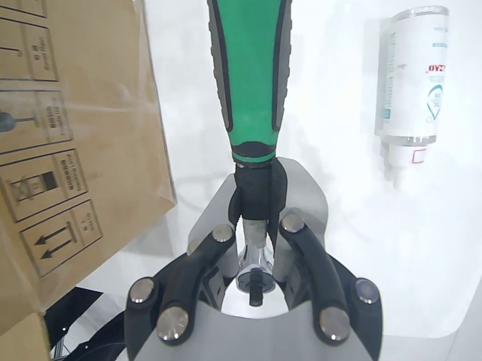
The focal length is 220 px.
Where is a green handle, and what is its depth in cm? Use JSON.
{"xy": [249, 7], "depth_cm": 6.2}
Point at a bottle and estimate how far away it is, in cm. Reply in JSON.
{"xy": [417, 32], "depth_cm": 14.3}
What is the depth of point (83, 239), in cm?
15.5
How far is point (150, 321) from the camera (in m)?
0.062
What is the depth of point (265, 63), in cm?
7.2
